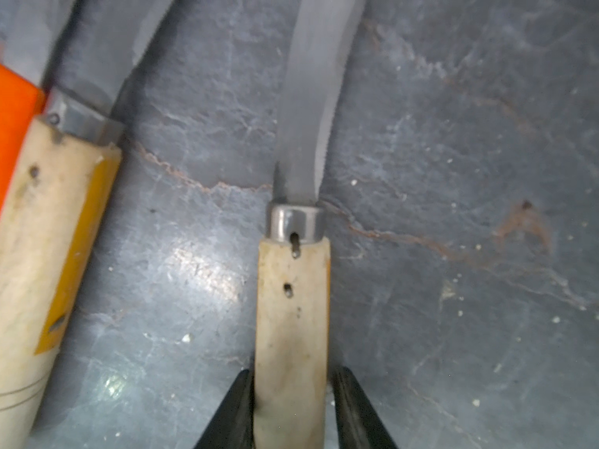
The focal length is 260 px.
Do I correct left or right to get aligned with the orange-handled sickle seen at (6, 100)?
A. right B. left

B

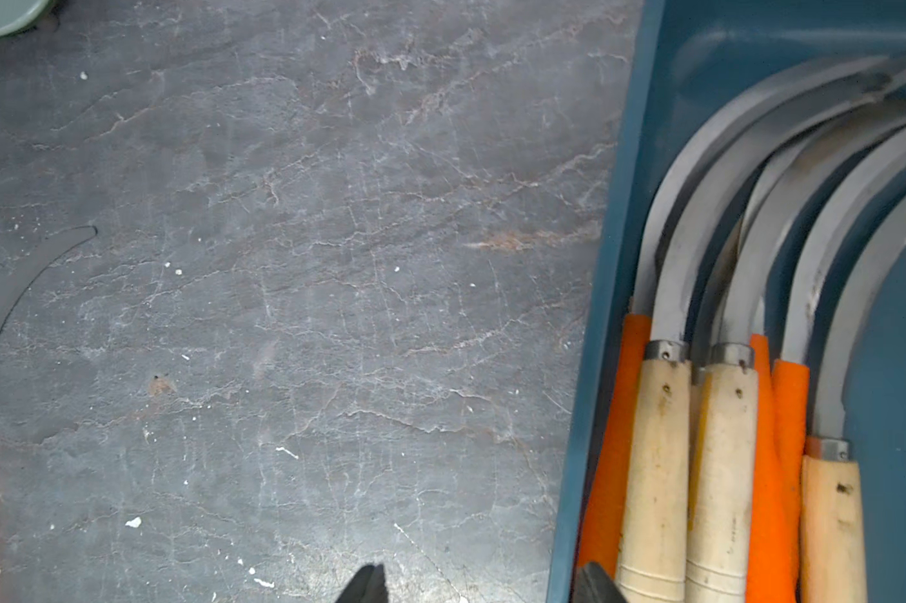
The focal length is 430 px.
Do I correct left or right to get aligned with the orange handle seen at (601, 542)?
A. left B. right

B

